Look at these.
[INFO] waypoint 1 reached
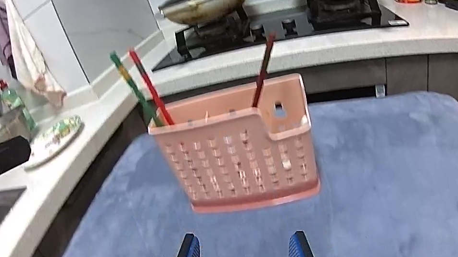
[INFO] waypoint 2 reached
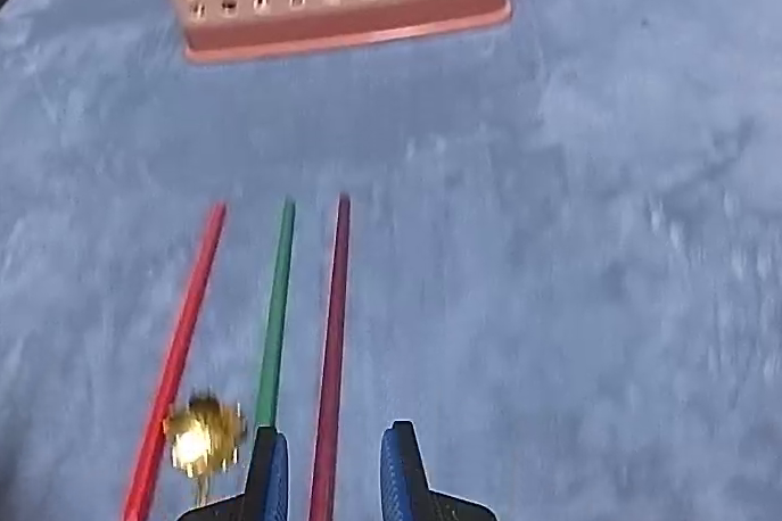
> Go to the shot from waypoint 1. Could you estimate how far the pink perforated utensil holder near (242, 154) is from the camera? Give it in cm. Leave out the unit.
34.9
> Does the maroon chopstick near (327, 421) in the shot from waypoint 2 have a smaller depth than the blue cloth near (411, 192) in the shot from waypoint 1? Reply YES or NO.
YES
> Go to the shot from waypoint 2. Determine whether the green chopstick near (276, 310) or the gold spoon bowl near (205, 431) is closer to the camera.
gold spoon bowl
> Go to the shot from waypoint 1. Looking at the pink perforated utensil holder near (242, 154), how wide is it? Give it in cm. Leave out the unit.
17.9
